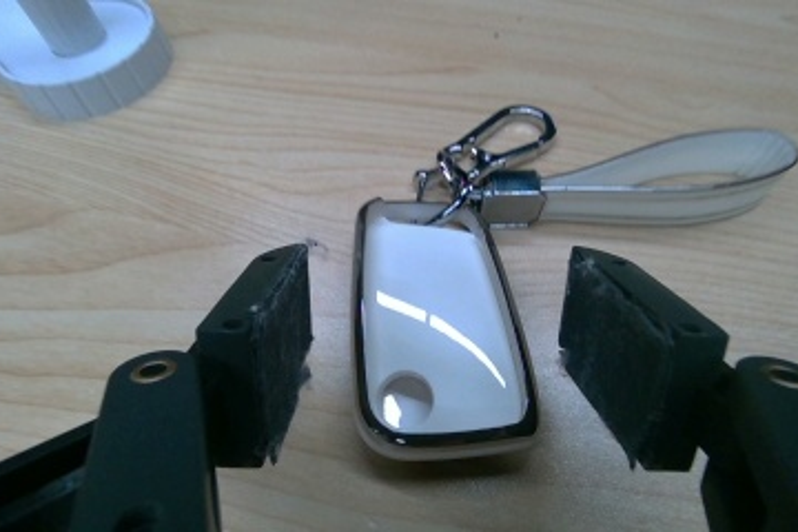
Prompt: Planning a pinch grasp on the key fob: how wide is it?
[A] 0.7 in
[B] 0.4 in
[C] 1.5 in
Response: C

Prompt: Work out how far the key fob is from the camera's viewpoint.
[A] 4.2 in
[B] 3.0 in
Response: A

